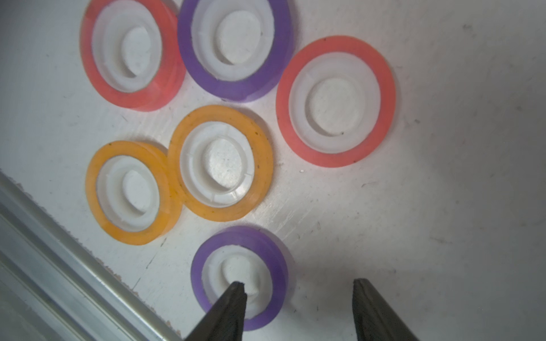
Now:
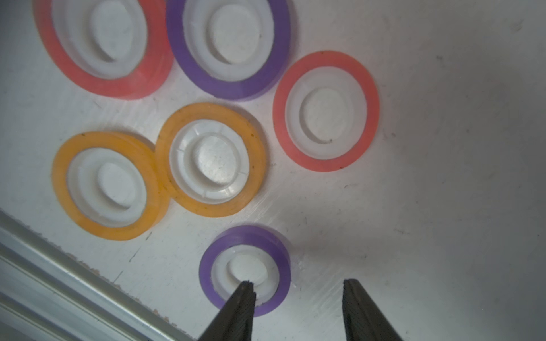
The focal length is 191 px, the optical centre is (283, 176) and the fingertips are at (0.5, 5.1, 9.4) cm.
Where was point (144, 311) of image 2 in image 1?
[158, 322]
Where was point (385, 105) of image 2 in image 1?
[403, 88]
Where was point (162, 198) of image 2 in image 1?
[173, 203]
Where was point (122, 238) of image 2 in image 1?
[138, 243]
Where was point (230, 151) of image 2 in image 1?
[237, 152]
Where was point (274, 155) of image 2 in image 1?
[281, 154]
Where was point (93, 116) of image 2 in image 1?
[121, 129]
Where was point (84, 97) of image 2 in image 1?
[115, 113]
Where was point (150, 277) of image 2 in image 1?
[164, 285]
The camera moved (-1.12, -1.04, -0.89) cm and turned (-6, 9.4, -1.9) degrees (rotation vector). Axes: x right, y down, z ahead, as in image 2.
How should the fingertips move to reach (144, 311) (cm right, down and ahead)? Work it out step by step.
Match in image 1: (158, 322)
Lens distortion: small
Without the rotation = (158, 322) rotated by (6, -9.4, 1.9) degrees = (115, 304)
Shift in x = 115 - 144 = -29 px
Pixels from centre = 115 - 283 = -168 px
Depth = (focal length · move right - pixels from centre · move ahead) / shift = (191 · (-1.12) - (-168) · (-0.89)) / (-29) = (-213.92 - 149.52) / (-29) = -363.44 / (-29) = 12.5 cm
Right of the camera ≈ -9.2 cm
Down from the camera ≈ 8.2 cm
Offset = (right, down, depth) - fingertips = (-9.2, 8.2, 12.5) - (0.5, 5.1, 9.4) = (-9.7, 3.1, 3.1) cm
If I closed now, would that point be between the fingertips? no
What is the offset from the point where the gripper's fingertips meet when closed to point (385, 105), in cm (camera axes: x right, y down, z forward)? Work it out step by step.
Match in image 1: (403, 88)
Lens distortion: small
Without the rotation = (403, 88) rotated by (6, -9.4, 1.9) degrees = (371, 75)
Shift in y = 75 - 105 = -30 px
Pixels from centre = 75 - 176 = -101 px
Depth = (focal length · move down - pixels from centre · move ahead) / shift = (191 · (-1.04) - (-101) · (-0.89)) / (-30) = (-198.64 - 89.89) / (-30) = -288.53 / (-30) = 9.6 cm
Right of the camera ≈ 5.1 cm
Down from the camera ≈ -3.4 cm
Offset = (right, down, depth) - fingertips = (5.1, -3.4, 9.6) - (0.5, 5.1, 9.4) = (4.6, -8.5, 0.2) cm
If I closed now, would that point be between the fingertips? no
